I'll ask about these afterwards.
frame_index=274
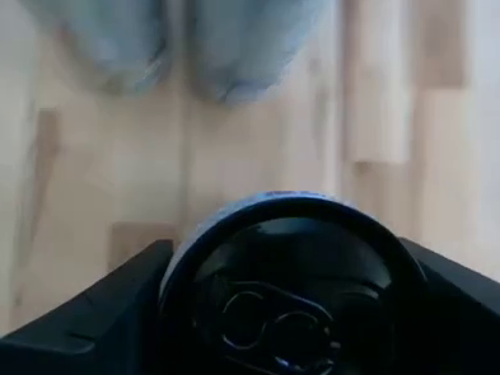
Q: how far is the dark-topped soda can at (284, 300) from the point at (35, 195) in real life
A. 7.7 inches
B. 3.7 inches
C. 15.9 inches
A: A
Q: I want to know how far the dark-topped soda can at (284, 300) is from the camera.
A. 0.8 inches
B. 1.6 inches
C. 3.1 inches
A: C
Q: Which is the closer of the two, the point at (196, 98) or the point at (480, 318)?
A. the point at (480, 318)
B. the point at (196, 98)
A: A
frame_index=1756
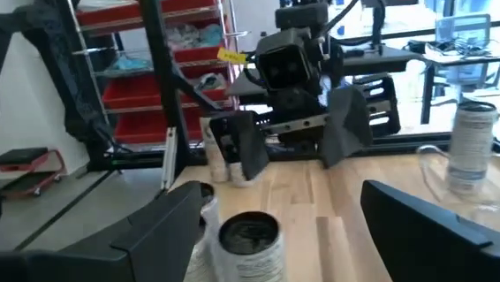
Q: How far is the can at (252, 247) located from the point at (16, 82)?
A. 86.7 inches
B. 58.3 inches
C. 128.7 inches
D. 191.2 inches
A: C
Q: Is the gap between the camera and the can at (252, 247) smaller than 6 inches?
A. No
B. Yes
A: A
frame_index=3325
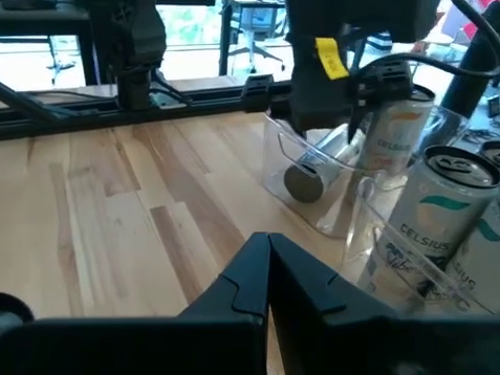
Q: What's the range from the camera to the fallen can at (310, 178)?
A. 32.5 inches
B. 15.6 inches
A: B
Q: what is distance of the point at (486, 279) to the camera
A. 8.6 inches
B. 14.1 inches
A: A
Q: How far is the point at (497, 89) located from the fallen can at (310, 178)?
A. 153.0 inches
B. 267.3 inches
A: A
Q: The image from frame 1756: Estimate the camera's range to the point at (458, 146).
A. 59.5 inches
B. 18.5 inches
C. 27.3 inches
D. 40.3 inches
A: B
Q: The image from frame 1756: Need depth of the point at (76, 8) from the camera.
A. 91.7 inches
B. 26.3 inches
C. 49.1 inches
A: A
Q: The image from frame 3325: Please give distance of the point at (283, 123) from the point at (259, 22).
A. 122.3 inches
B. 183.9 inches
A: A
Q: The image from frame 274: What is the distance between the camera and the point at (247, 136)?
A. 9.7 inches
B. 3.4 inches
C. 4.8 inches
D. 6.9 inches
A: A
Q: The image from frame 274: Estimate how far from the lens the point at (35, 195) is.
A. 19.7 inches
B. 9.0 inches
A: B
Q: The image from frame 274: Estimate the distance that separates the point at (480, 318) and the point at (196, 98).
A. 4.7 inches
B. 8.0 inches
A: B
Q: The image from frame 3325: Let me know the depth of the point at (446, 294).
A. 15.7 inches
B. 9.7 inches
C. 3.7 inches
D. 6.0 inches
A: B
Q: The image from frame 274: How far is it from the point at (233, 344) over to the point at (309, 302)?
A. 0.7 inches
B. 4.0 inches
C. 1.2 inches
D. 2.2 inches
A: A
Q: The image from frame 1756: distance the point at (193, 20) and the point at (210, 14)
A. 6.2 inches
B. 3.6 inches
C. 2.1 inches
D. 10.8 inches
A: A
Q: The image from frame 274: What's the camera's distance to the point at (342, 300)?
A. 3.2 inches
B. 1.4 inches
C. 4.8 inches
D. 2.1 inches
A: A
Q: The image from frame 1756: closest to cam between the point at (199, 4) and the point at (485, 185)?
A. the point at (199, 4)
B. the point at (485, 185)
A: B
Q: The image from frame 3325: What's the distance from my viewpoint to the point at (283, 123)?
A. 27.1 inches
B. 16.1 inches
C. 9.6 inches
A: B
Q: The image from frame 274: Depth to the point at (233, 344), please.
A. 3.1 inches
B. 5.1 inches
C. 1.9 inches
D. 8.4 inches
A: A
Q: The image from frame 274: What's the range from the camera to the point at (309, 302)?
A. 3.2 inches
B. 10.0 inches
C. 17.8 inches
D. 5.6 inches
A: A
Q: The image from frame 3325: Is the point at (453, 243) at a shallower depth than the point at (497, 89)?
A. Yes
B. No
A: A
